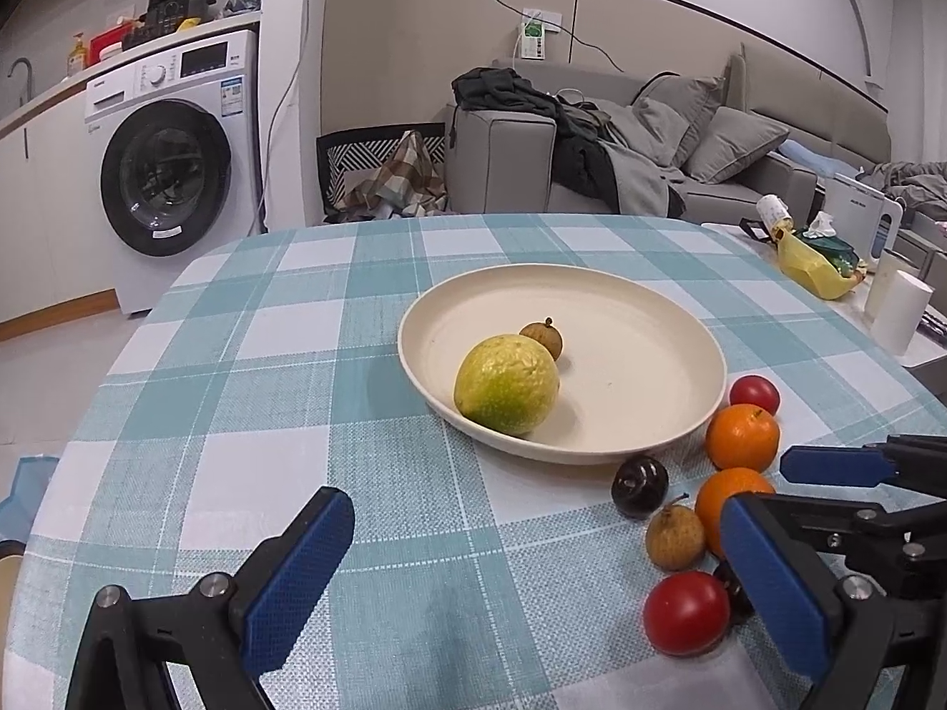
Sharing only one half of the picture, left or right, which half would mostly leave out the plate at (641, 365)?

left

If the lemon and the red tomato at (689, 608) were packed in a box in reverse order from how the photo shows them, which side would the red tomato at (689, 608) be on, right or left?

left

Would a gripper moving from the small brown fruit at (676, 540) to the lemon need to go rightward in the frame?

no

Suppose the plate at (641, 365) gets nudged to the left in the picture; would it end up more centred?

yes

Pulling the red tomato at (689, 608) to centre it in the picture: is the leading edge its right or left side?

left

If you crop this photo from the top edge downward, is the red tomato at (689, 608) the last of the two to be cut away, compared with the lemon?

yes

